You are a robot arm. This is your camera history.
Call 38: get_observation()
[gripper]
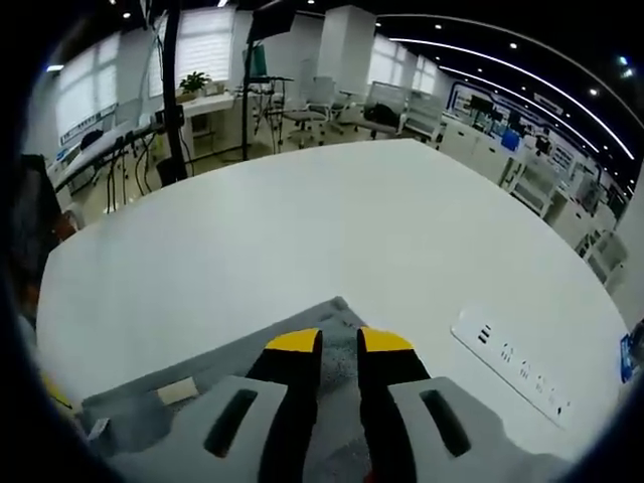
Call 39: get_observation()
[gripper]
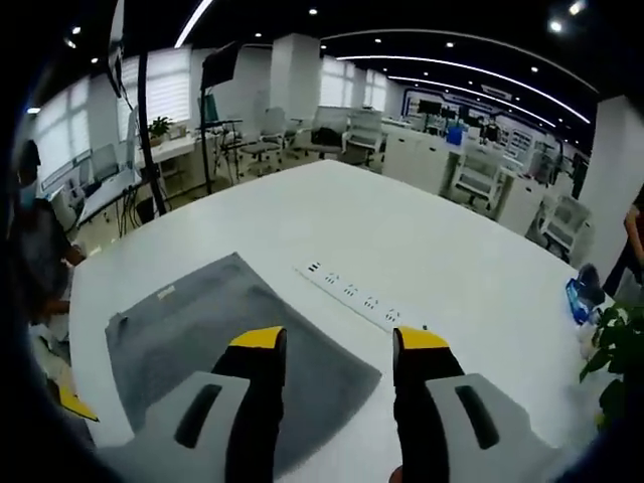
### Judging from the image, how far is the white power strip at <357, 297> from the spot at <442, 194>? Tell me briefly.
Roughly 2.523 meters.

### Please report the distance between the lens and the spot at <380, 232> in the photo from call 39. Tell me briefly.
Somewhere near 0.513 meters.

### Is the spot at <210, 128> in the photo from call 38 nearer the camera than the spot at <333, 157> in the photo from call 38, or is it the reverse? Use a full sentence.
The spot at <333, 157> in the photo from call 38 is closest.

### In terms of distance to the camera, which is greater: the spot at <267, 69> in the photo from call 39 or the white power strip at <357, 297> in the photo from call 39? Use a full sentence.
I think the spot at <267, 69> in the photo from call 39.

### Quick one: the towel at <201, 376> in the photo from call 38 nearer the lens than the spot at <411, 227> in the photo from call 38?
Yes.

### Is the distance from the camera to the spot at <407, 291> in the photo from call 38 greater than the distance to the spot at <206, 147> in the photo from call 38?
No.

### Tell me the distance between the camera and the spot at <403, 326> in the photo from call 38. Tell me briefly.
Its depth is about 0.184 meters.

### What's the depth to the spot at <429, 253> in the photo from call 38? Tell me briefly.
Approximately 0.265 meters.

